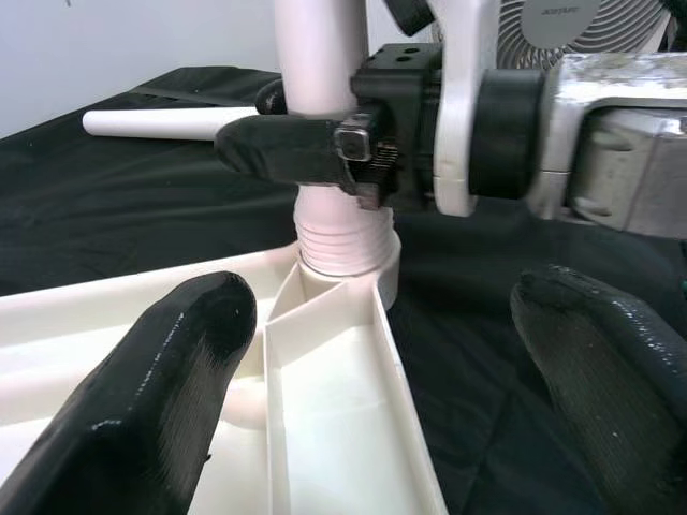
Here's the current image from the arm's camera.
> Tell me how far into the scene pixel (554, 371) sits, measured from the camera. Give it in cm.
Pixel (554, 371) is at a depth of 8.6 cm.
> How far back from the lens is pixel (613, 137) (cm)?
Seen from the camera, pixel (613, 137) lies at a depth of 12.3 cm.
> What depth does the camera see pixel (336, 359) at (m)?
In camera coordinates, pixel (336, 359) has a depth of 0.224 m.
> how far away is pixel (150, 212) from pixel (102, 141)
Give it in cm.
Measured in 3D, the distance from pixel (102, 141) to pixel (150, 212) is 21.0 cm.
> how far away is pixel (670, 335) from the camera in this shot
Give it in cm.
Pixel (670, 335) lies at roughly 6.6 cm from the camera.
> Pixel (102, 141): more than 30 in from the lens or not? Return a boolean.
False
